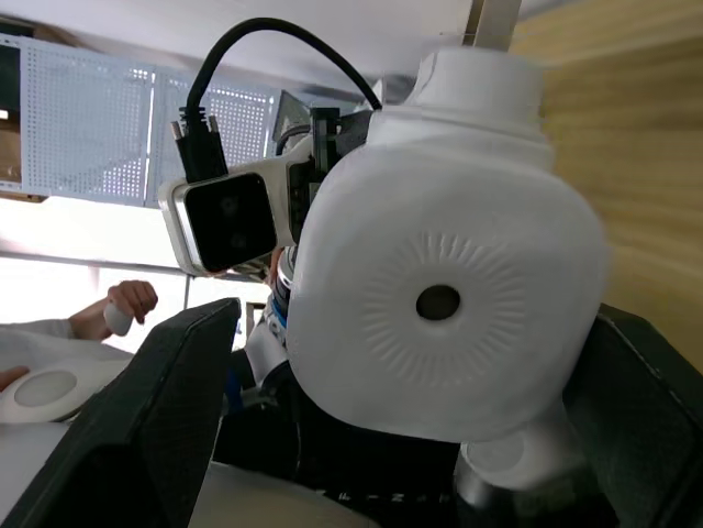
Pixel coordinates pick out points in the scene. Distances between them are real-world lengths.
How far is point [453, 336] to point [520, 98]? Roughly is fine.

5cm

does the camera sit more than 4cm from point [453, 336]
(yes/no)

Yes

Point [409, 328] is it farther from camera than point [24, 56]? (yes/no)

No

